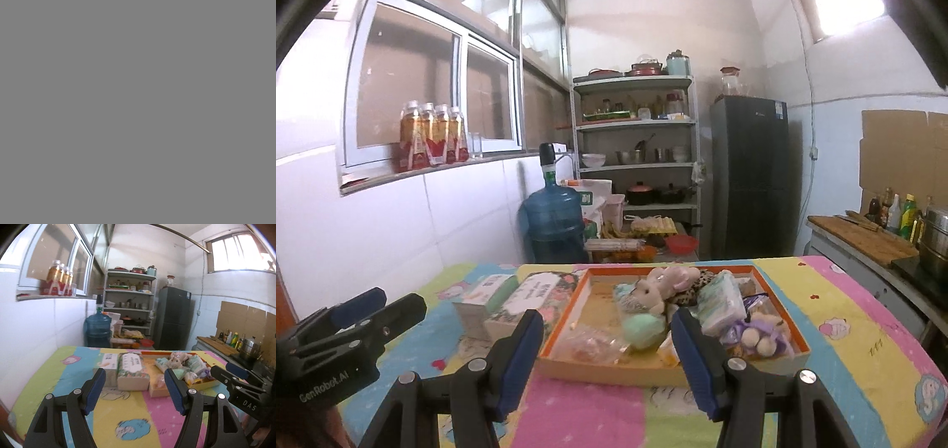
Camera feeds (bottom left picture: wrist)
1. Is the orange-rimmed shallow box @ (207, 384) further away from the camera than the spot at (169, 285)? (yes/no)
No
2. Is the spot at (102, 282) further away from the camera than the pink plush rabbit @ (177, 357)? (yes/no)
Yes
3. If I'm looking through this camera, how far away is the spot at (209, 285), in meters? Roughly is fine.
1.50 m
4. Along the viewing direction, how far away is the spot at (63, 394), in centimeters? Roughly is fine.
22 cm
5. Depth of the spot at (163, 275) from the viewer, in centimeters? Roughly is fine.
216 cm
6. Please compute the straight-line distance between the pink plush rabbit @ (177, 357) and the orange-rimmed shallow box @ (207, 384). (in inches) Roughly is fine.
6 in
